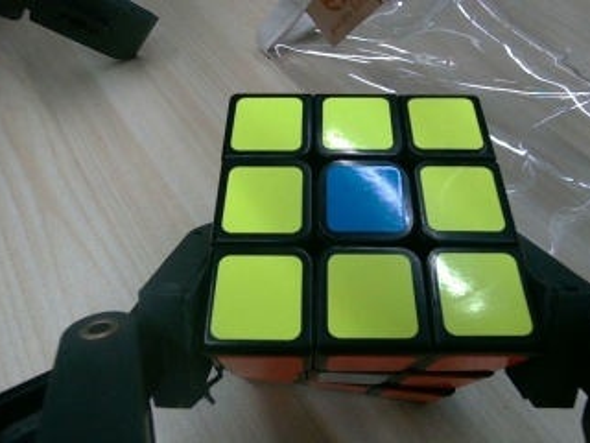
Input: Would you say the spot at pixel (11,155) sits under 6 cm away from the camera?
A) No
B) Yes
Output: A
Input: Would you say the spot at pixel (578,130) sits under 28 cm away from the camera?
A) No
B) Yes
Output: B
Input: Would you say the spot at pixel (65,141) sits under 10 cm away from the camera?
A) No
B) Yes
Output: A
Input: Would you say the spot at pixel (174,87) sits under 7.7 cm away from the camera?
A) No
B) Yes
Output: A
